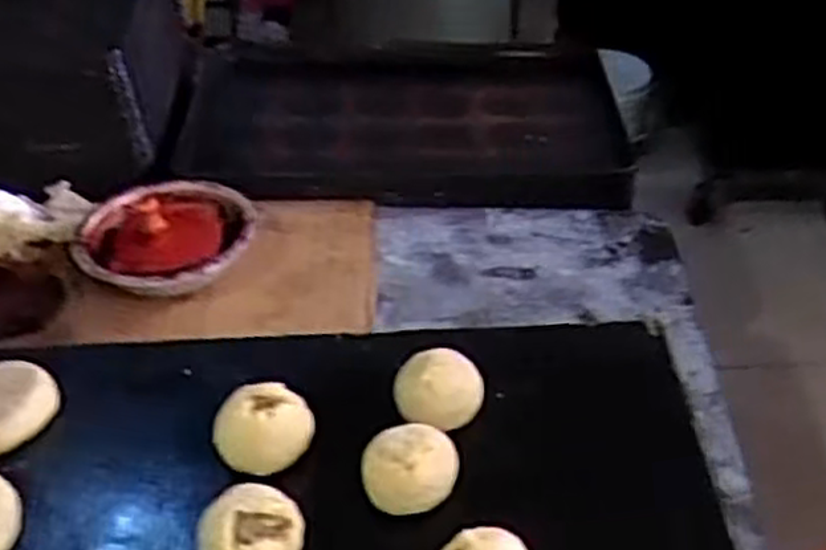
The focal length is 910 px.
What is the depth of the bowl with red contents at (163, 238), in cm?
100.2
